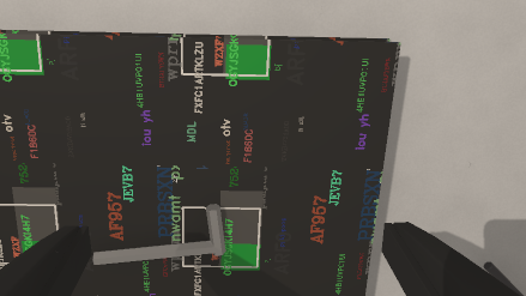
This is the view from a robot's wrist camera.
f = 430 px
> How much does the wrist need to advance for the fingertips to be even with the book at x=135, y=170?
~3.8 cm
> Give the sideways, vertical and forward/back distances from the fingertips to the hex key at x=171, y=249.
2.3 cm to the left; 2.8 cm down; 3.4 cm forward
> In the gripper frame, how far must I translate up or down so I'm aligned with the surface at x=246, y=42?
4.9 cm up
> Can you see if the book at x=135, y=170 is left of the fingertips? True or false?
true
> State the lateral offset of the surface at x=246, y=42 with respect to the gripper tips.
0.4 cm to the right
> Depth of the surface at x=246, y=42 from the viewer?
~14.1 cm
